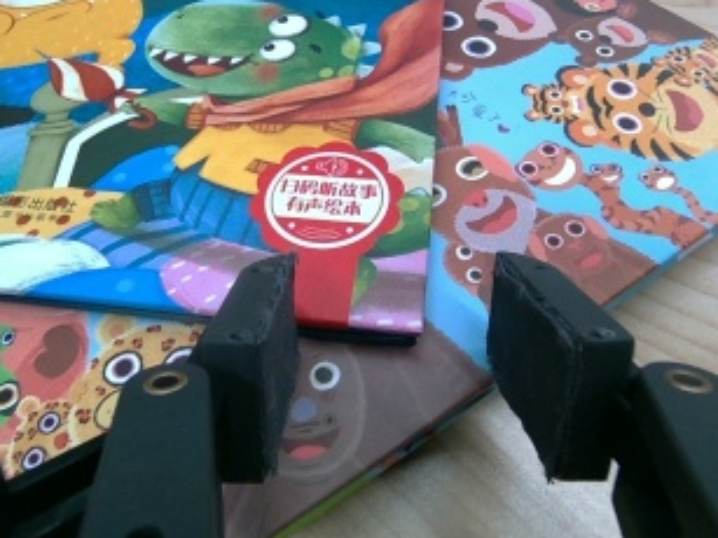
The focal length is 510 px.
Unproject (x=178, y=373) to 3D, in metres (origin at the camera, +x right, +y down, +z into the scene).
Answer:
(-0.023, 0.013, 0.065)

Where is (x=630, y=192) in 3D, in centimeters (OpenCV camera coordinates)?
(7.0, -2.0, 13.2)

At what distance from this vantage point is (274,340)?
74 millimetres

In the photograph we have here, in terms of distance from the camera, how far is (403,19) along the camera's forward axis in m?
0.17

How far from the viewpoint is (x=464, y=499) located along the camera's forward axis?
0.372ft

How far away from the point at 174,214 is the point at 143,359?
33 millimetres

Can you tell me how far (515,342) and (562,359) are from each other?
1.5cm

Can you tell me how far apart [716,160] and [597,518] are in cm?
9.8

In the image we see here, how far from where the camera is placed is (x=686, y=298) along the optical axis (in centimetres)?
13.7

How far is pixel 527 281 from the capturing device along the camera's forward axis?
0.08m

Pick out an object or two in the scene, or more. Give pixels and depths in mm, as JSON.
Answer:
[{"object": "animal book", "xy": [606, 134], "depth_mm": 144}]

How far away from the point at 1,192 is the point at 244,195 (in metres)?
0.06

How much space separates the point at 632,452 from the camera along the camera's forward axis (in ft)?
0.22

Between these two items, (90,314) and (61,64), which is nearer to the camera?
(90,314)

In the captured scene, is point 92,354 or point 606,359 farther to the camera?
point 92,354

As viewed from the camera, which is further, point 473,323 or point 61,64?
point 61,64

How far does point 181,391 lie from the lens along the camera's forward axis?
6.2cm

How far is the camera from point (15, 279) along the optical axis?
10.7 cm
